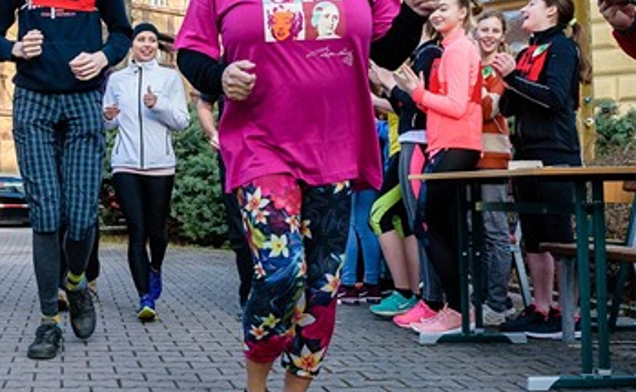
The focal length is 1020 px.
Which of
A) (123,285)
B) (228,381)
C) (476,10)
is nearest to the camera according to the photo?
(228,381)

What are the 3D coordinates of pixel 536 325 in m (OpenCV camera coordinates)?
(1.47, 0.87, 7.02)

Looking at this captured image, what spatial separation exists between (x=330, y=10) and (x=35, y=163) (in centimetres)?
268

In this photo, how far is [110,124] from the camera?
8536 millimetres

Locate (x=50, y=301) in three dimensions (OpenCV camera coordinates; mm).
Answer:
(-1577, 624, 5932)

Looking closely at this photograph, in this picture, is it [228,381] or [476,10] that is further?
[476,10]

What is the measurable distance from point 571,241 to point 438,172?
1012mm

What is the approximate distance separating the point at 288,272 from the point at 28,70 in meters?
2.80

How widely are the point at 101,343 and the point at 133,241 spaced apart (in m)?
1.53

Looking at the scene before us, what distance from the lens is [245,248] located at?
24.7 ft

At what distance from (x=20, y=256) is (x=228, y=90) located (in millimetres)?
11560

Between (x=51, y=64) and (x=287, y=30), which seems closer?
(x=287, y=30)

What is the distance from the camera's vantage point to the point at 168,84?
8404 mm

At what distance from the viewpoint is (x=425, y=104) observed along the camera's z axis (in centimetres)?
651

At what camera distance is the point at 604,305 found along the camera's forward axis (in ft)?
16.7

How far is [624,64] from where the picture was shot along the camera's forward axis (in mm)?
17046

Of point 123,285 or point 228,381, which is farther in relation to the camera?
point 123,285

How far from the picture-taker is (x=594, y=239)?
5313mm

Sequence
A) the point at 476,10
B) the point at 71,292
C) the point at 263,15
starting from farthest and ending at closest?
1. the point at 476,10
2. the point at 71,292
3. the point at 263,15

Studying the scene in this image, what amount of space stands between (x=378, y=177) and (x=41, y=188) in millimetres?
2589

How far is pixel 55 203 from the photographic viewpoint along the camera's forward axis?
5.84m

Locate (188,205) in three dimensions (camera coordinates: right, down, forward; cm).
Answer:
(-194, 14, 1515)

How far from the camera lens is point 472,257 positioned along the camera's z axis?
671 centimetres
